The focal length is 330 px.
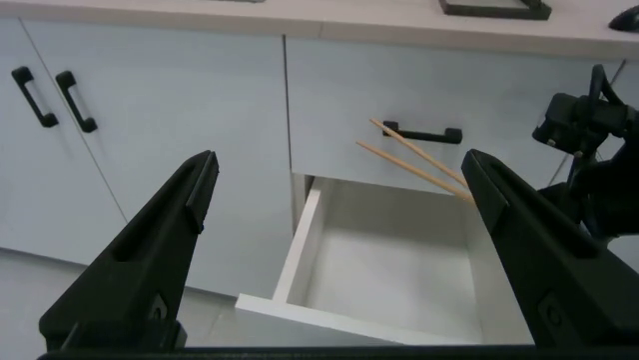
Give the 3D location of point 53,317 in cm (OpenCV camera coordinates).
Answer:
(-5.3, 2.6, 6.6)

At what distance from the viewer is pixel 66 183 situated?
0.671 metres

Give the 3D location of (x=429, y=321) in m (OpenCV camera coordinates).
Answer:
(0.185, 0.220, 0.537)

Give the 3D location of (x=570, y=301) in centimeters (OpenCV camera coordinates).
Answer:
(5.9, 2.6, 7.5)

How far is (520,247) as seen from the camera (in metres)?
0.096

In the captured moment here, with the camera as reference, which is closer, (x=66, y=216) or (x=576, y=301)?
(x=576, y=301)

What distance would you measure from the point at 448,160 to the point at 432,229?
24.2cm

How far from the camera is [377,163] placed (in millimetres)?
491

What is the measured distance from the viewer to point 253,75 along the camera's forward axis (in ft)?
1.446

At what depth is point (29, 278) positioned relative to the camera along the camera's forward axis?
37.21 inches

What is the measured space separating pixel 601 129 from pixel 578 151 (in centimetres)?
2.1

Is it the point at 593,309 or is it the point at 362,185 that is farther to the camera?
the point at 362,185

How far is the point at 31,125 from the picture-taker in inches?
23.25

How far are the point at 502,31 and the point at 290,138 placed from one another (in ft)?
0.963

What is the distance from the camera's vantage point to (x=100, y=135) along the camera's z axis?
568 mm

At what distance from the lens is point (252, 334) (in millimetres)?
402

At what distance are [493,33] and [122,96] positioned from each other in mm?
514

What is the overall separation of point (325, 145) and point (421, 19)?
20.3 cm

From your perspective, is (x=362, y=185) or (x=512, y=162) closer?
(x=512, y=162)

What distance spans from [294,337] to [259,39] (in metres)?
0.362

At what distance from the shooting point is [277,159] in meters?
0.520

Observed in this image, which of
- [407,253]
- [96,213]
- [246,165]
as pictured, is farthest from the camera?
[96,213]

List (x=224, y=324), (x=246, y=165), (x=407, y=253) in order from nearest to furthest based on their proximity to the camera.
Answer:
(x=246, y=165)
(x=407, y=253)
(x=224, y=324)
